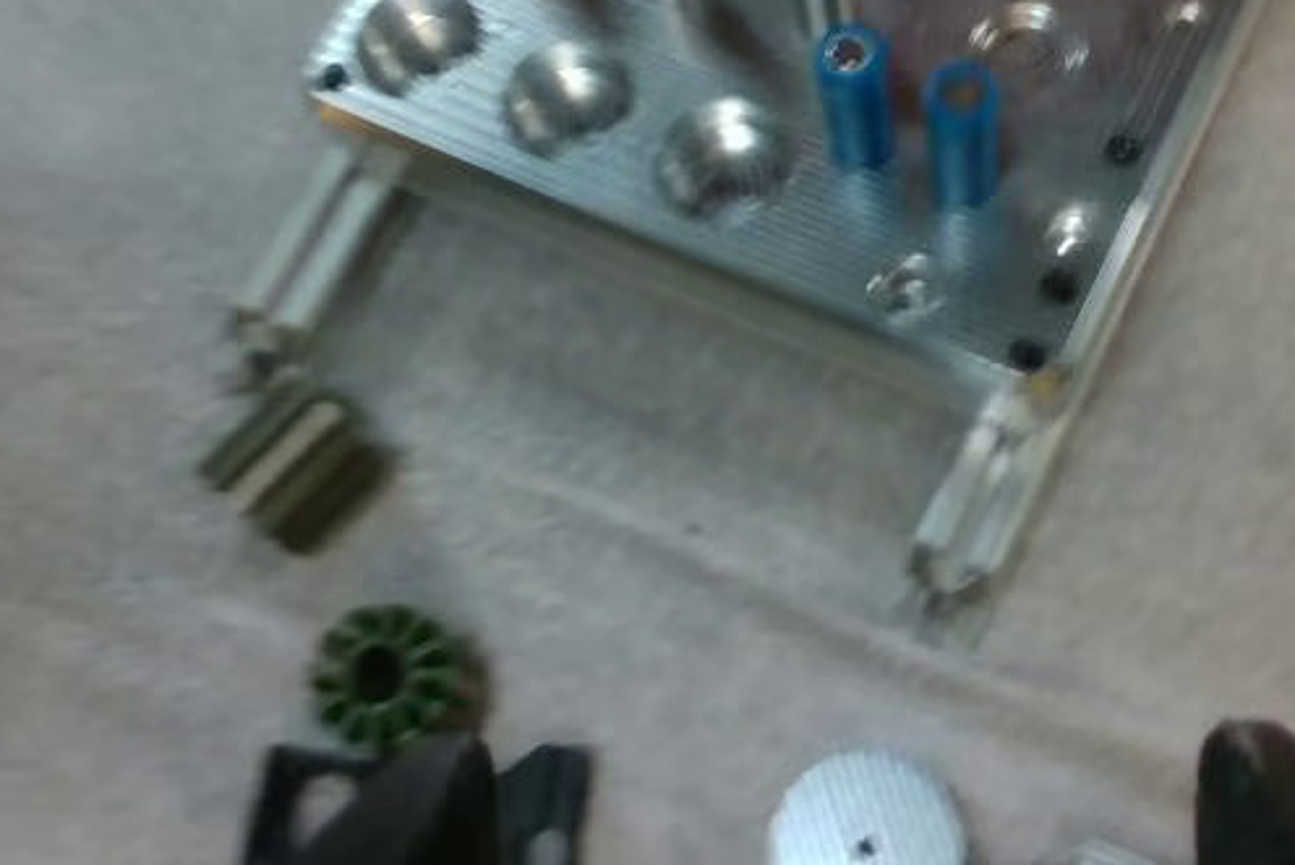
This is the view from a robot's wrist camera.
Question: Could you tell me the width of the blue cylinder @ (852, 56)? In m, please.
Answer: 0.017 m

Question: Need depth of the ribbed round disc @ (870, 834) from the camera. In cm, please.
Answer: 41.1 cm

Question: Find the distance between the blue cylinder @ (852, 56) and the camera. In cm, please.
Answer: 41.8 cm

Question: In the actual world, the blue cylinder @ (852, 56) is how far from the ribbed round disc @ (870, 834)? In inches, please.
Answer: 8.0 in

